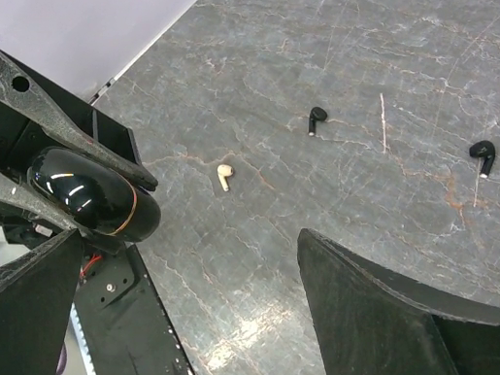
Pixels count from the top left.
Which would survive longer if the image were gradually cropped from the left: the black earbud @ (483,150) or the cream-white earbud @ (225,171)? the black earbud
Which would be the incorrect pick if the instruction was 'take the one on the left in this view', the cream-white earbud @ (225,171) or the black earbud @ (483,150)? the black earbud
